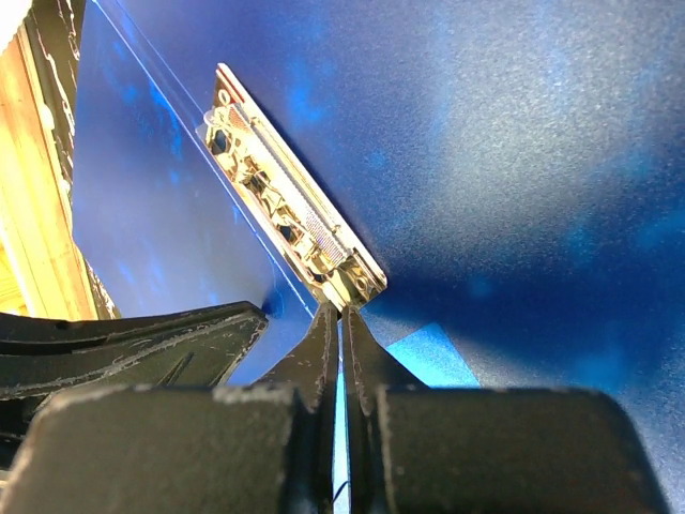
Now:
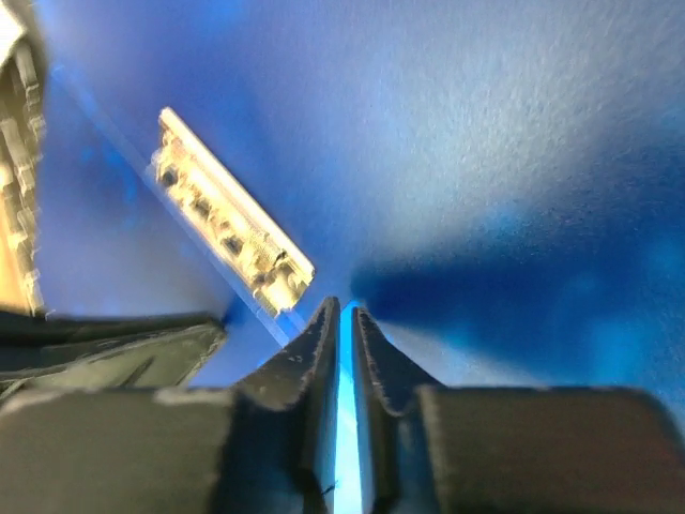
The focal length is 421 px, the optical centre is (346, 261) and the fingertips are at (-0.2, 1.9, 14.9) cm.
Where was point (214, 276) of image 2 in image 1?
[263, 258]
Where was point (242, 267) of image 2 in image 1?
[298, 257]
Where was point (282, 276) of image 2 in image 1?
[347, 275]
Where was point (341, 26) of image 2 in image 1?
out of view
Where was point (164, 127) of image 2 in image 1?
[220, 85]
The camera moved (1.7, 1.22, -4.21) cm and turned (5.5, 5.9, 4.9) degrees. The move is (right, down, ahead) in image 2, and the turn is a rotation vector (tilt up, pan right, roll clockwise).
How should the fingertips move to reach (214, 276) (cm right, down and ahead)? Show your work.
Same point in image 1: (263, 258)
Lens distortion: small
Without the rotation = (263, 258) rotated by (-5.5, -5.9, -4.9) degrees = (218, 308)
Shift in y = 308 - 276 = 32 px
Pixels from centre = 308 - 261 = 47 px
Depth = (focal length * move down - pixels from centre * move ahead) / shift = (421 * 1.22 - 47 * (-4.21)) / 32 = (513.62 - (-197.87)) / 32 = 711.49 / 32 = 22.2 cm
Right of the camera = (x - centre x) * depth / focal length = (214 - 346) * 22.2 / 421 = -7.0 cm
Down from the camera = (y - centre y) * depth / focal length = (276 - 261) * 22.2 / 421 = 0.8 cm
From the fingertips = (right, down, depth) - fingertips = (-7.0, 0.8, 22.2) - (-0.2, 1.9, 14.9) = (-6.8, -1.1, 7.3) cm
Between the fingers? no
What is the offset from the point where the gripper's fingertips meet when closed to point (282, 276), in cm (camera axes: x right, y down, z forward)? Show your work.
Same point in image 1: (347, 275)
Lens distortion: small
Without the rotation = (347, 275) rotated by (-5.5, -5.9, -4.9) degrees = (306, 318)
Shift in y = 318 - 276 = 42 px
Pixels from centre = 318 - 261 = 57 px
Depth = (focal length * move down - pixels from centre * move ahead) / shift = (421 * 1.22 - 57 * (-4.21)) / 42 = (513.62 - (-239.97)) / 42 = 753.59 / 42 = 17.9 cm
Right of the camera = (x - centre x) * depth / focal length = (282 - 346) * 17.9 / 421 = -2.7 cm
Down from the camera = (y - centre y) * depth / focal length = (276 - 261) * 17.9 / 421 = 0.6 cm
From the fingertips = (right, down, depth) - fingertips = (-2.7, 0.6, 17.9) - (-0.2, 1.9, 14.9) = (-2.5, -1.3, 3.0) cm
Between the fingers? no
